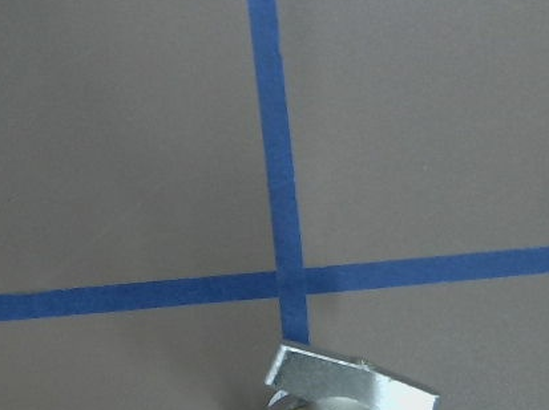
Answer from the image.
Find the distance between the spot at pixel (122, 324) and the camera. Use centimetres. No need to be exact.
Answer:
23 cm
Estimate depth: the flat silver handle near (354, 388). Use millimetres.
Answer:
177 mm
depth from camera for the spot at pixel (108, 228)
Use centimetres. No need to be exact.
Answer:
23 cm
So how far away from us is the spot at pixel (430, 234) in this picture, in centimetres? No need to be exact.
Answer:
23 cm
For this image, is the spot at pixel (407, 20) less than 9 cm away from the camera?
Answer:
no
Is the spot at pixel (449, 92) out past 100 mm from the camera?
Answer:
yes
